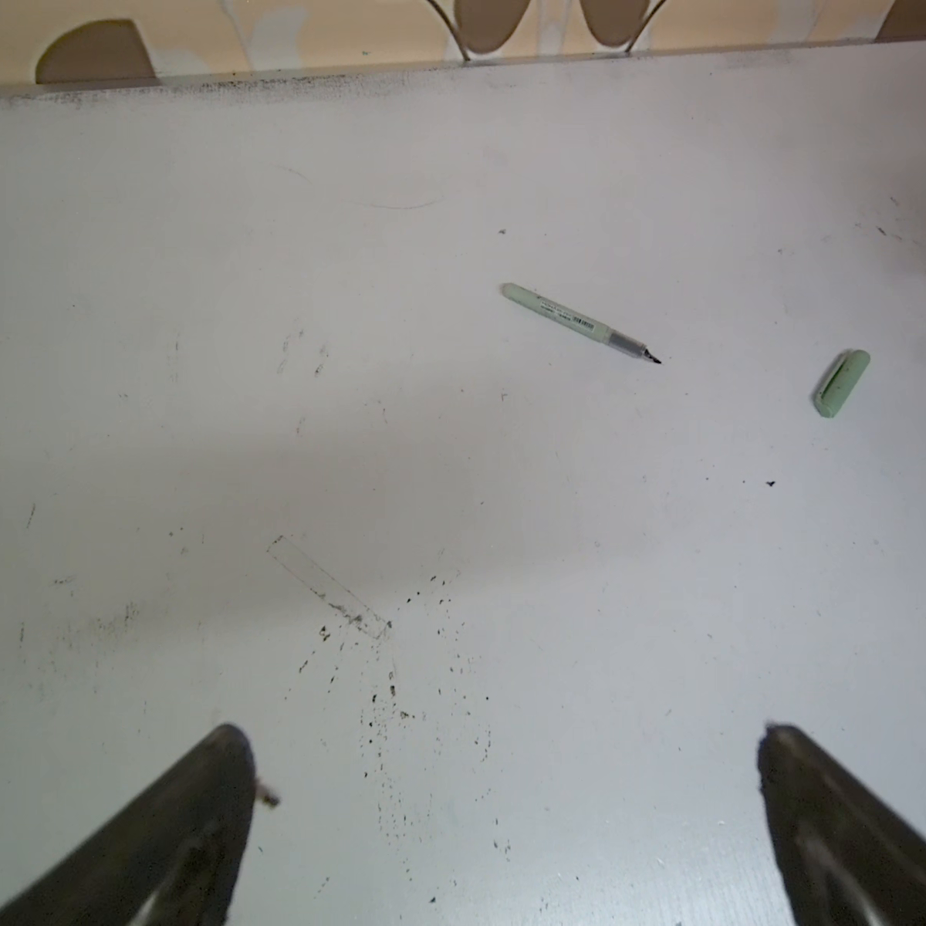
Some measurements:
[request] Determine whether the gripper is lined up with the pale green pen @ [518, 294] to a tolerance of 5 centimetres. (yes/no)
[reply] yes
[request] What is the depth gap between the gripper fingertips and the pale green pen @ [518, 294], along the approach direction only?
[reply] Roughly 32.1 centimetres.
